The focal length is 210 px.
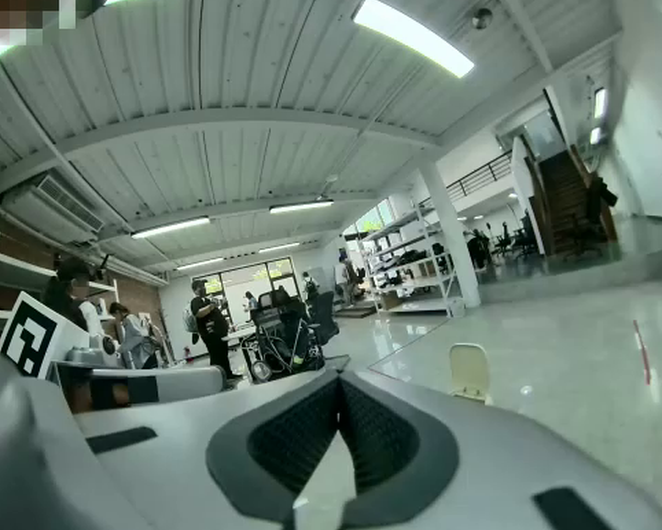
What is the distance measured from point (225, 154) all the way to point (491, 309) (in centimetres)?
408.7

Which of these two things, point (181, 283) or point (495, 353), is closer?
point (495, 353)

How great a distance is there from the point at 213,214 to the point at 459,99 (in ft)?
13.12

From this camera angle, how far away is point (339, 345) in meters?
3.38

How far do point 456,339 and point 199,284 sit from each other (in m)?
3.58

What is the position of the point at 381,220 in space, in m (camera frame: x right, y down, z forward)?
(1.384, -1.246, 5.580)

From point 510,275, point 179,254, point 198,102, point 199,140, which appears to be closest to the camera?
point 198,102

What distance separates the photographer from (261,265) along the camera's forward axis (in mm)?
5065

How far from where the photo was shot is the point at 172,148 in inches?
69.03

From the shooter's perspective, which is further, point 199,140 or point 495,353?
point 199,140

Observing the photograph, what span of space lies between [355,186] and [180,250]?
4.22m

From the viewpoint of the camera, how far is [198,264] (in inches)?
177.74

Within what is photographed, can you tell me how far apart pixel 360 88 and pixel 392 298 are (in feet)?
12.30

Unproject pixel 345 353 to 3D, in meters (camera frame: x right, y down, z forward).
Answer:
(0.208, 1.309, 2.892)

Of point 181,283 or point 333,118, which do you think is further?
point 181,283

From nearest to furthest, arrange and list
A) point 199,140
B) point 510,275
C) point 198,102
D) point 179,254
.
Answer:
point 198,102 < point 199,140 < point 510,275 < point 179,254

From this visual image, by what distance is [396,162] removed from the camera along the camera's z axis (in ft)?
11.55

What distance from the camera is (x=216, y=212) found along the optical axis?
316.0cm

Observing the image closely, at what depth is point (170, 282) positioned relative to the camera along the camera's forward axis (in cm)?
450.7

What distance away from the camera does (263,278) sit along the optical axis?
16.585ft

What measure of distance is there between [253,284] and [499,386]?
16.366ft

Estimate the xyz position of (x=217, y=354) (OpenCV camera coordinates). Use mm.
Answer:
(-1651, 1288, 2648)

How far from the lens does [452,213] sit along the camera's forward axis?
3088 millimetres
